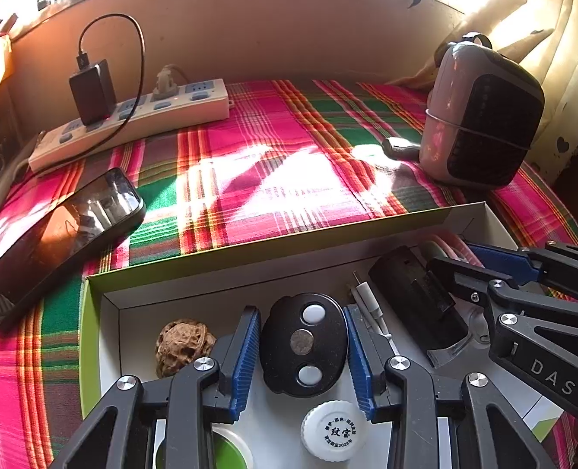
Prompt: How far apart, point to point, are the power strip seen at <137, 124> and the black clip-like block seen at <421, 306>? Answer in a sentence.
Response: The segment joining the power strip seen at <137, 124> and the black clip-like block seen at <421, 306> has a length of 28.6 centimetres.

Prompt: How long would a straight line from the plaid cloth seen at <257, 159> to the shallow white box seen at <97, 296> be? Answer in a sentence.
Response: The Euclidean distance from the plaid cloth seen at <257, 159> to the shallow white box seen at <97, 296> measures 15.6 centimetres.

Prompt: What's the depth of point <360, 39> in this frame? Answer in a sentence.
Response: Relative to the camera, point <360, 39> sits at a depth of 34.0 centimetres.

